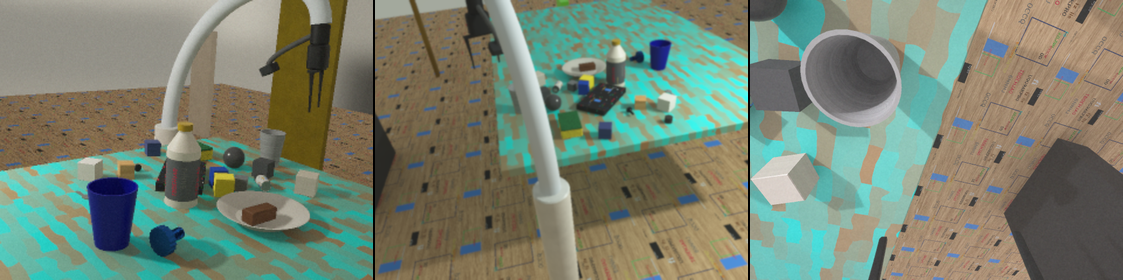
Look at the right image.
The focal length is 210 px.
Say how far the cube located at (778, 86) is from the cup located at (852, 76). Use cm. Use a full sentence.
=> The estimated distance from the cup located at (852, 76) to the cube located at (778, 86) is 6.6cm.
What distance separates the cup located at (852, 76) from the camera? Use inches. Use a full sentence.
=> Measured from the camera, the cup located at (852, 76) is 7.9in away.
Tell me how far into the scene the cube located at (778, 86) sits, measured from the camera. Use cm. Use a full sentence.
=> The cube located at (778, 86) appears at a camera distance of 19.0cm.
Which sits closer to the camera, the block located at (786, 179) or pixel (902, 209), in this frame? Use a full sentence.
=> In the comparison between the block located at (786, 179) and pixel (902, 209), the closer to the camera is the block located at (786, 179).
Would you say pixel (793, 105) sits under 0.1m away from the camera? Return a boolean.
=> False
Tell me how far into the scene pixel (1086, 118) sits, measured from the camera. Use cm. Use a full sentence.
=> The camera is separated from pixel (1086, 118) by 97.7cm.
